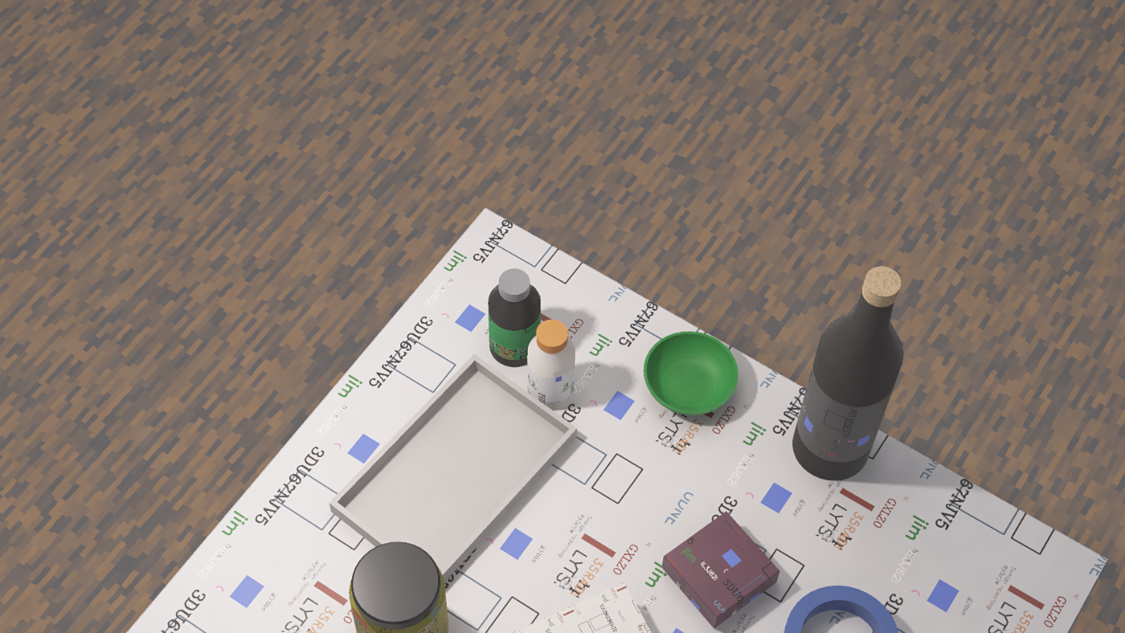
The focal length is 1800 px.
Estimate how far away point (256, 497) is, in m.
1.73
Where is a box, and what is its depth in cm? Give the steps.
Pixel: (720, 569)
Edge pixels: (692, 536), (748, 602)
Span in the image = sqrt((748 - 692)^2 + (602 - 536)^2) = 87 px
Actual span ≈ 8.1 cm
Distance = focal length * actual span / span in the image = 1800 * 8.1 / 87 = 167.6 cm
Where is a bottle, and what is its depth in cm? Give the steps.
Pixel: (850, 383)
Edge pixels: (814, 359), (893, 386)
Span in the image = sqrt((893 - 814)^2 + (386 - 359)^2) = 83 px
Actual span ≈ 7.4 cm
Distance = focal length * actual span / span in the image = 1800 * 7.4 / 83 = 160.5 cm
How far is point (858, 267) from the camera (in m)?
2.83
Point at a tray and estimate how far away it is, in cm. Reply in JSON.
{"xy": [456, 467], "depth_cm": 174.5}
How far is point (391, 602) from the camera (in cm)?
155.4
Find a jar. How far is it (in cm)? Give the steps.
Pixel: (398, 591)
Edge pixels: (349, 587), (444, 587)
Span in the image = 444 - 349 = 95 px
Actual span ≈ 8.2 cm
Distance = focal length * actual span / span in the image = 1800 * 8.2 / 95 = 155.4 cm
